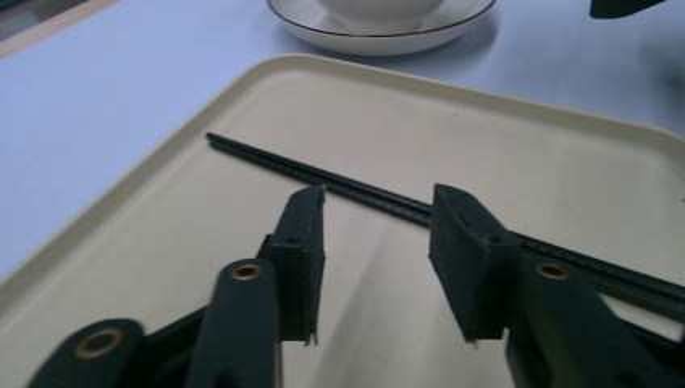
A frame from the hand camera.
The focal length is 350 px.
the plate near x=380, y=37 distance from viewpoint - 22 cm.
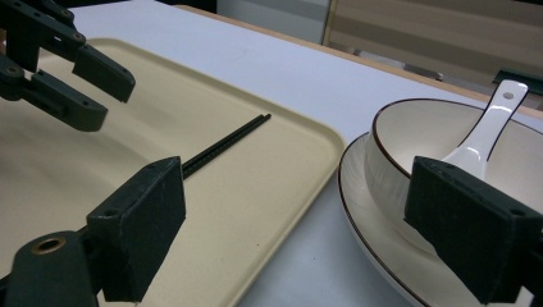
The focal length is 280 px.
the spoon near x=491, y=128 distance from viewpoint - 18 cm.
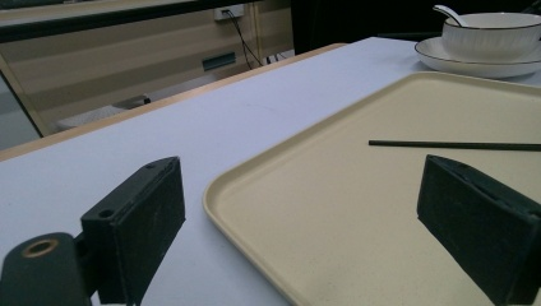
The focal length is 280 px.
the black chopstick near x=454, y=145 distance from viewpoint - 25 cm.
